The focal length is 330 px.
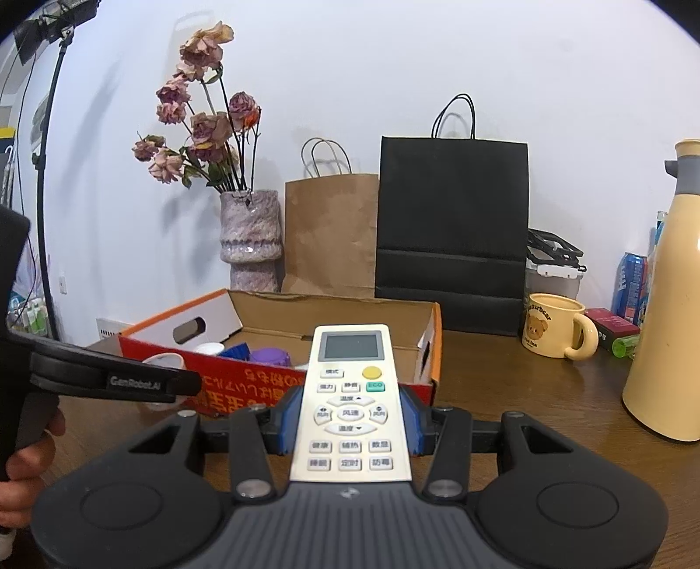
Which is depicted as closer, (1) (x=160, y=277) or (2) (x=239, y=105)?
(2) (x=239, y=105)

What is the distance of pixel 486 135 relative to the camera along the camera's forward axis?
1.704 feet

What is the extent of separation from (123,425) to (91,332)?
1284mm

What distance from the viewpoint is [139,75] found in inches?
27.36

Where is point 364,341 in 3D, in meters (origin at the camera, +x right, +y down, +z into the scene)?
(0.007, 0.013, 0.173)

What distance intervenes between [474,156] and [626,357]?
1.378 ft

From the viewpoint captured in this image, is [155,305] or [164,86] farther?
[155,305]

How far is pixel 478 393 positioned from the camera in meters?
0.334

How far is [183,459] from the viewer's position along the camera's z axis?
0.062 m

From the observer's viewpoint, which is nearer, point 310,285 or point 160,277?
point 310,285

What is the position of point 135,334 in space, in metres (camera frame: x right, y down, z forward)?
(-0.246, 0.020, 0.312)

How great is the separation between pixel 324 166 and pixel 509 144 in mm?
376

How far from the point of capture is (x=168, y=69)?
663 mm

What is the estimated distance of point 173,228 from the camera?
2.640 feet

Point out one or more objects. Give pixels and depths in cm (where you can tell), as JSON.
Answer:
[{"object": "tall cream jug", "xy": [669, 315]}, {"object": "box", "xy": [245, 381], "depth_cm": 25.2}, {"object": "yellow bear mug", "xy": [556, 326], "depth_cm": 39.9}, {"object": "white remote control", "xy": [352, 394], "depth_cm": 13.2}]

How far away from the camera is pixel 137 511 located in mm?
41

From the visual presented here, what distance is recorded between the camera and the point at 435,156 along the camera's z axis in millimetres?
473

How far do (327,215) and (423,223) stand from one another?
7.62 inches
